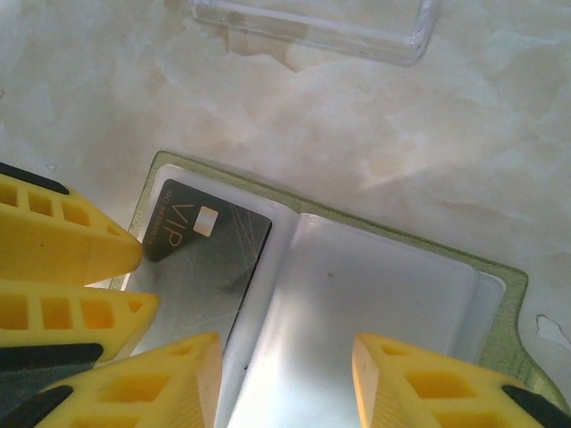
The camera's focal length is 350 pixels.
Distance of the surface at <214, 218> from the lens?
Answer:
5.6 inches
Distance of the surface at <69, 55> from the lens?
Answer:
7.2 inches
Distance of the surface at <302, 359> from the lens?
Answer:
5.0 inches
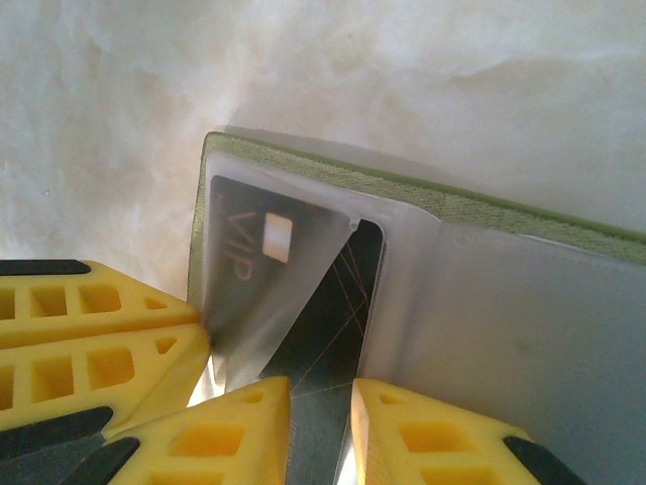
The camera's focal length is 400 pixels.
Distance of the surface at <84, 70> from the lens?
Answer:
6.2 inches
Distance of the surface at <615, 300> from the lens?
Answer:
2.7 inches
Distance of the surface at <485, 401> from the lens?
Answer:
3.2 inches
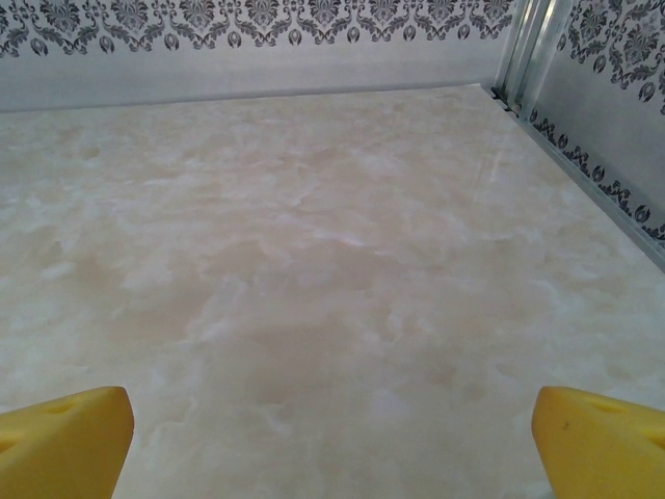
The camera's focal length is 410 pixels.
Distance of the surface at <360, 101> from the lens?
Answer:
15.8 inches
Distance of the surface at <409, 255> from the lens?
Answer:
9.9 inches
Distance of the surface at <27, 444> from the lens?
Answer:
2.6 inches
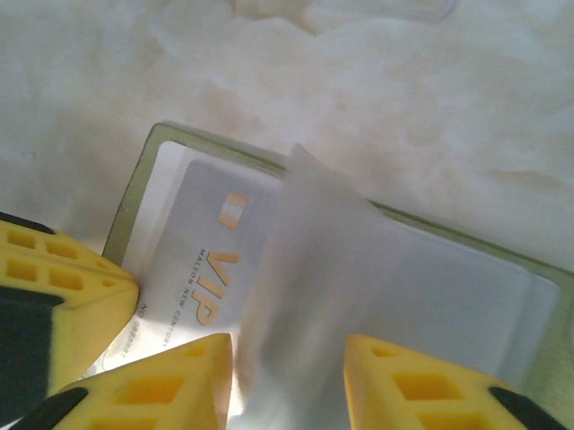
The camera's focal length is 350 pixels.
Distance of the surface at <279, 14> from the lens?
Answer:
5.4 inches
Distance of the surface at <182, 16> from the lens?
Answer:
5.7 inches
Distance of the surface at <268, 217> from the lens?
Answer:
5.1 inches
